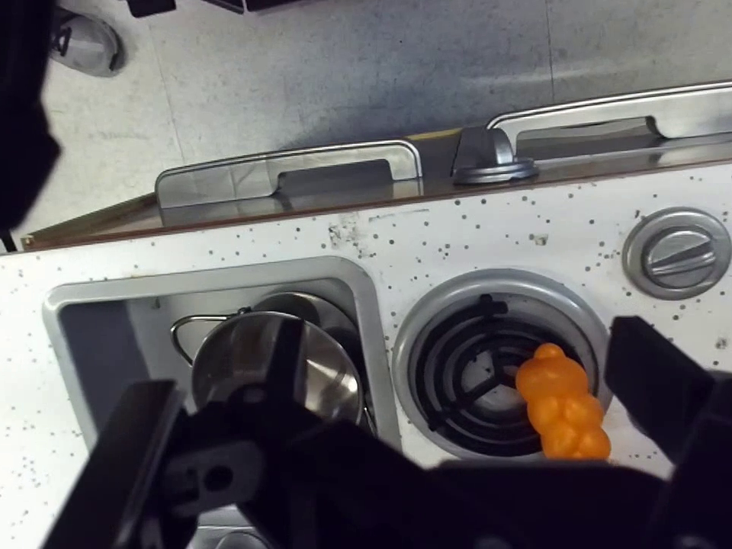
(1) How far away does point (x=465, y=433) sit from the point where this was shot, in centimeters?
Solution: approximately 36.6 cm
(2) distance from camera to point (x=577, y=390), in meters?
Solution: approximately 0.313 m
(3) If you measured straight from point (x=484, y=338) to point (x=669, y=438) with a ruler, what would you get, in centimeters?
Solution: approximately 20.9 cm
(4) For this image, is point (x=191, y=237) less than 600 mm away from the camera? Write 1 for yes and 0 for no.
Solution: 1
